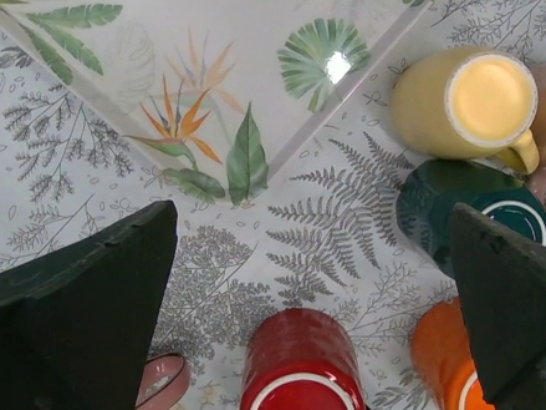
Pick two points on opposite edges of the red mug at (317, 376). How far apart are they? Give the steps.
Real size: about 7.6 cm
Edges: (244, 376), (358, 376)
Size in pixels = 358 - 244 = 114 px
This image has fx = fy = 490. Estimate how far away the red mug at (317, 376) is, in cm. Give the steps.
Depth = focal length * real size / size in pixels = 490 * 7.6 / 114 = 32.7 cm
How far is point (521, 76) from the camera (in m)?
0.284
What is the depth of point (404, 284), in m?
0.392
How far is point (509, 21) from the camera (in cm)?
38.6
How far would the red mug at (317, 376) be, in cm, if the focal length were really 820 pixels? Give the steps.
Depth = focal length * real size / size in pixels = 820 * 7.6 / 114 = 54.7 cm
